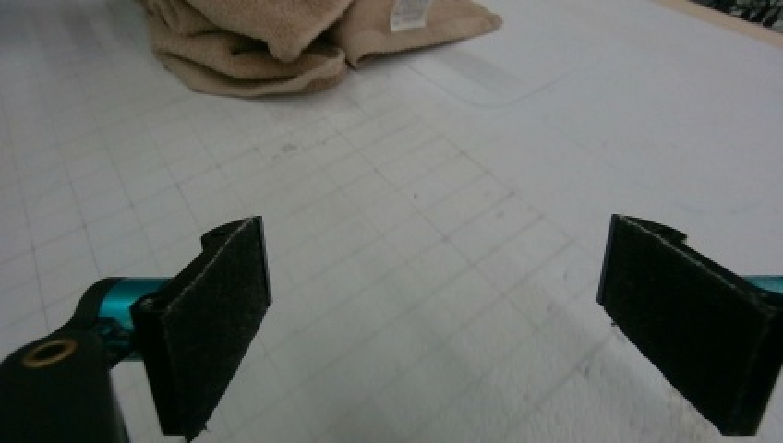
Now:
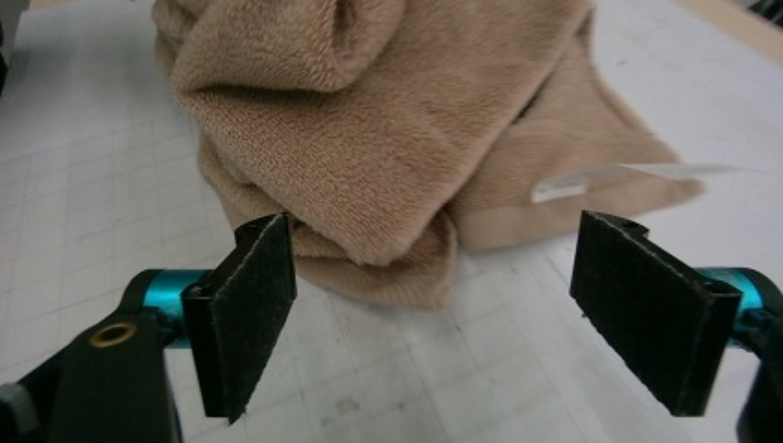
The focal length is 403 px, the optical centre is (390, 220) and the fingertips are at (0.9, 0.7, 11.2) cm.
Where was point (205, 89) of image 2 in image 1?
out of view
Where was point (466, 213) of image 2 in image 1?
[348, 37]
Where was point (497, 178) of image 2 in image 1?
[365, 13]
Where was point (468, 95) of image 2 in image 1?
out of view
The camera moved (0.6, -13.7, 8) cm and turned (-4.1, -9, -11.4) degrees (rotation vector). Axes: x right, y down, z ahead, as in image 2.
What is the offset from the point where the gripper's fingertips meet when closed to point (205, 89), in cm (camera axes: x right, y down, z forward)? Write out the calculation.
Same point in image 1: out of view, so can't triangulate
Depth by eye: about 18.0 cm
Right of the camera = (x - centre x) * depth / focal length = (205 - 390) * 18.0 / 403 = -8.3 cm
Down from the camera = (y - centre y) * depth / focal length = (89 - 220) * 18.0 / 403 = -5.9 cm
From the fingertips = (right, down, depth) - fingertips = (-8.3, -5.9, 18.0) - (0.9, 0.7, 11.2) = (-9.2, -6.6, 6.8) cm
Between the fingers? no
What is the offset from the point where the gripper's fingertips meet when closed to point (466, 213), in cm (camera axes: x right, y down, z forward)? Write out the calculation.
Same point in image 1: (348, 37)
Lens distortion: small
With the camera's turn undone = (348, 37) rotated by (4.1, 9, 11.4) degrees = (452, 2)
Shift in y = 2 - 213 = -211 px
Pixels from centre = 2 - 220 = -218 px
Depth = (focal length * move down - pixels from centre * move ahead) / shift = (403 * (-13.7) - (-218) * 8) / (-211) = (-5521.1 - (-1744)) / (-211) = -3777.1 / (-211) = 17.9 cm
Right of the camera = (x - centre x) * depth / focal length = (466 - 390) * 17.9 / 403 = 3.4 cm
Down from the camera = (y - centre y) * depth / focal length = (213 - 220) * 17.9 / 403 = -0.3 cm
From the fingertips = (right, down, depth) - fingertips = (3.4, -0.3, 17.9) - (0.9, 0.7, 11.2) = (2.5, -1.0, 6.7) cm
Between the fingers? no
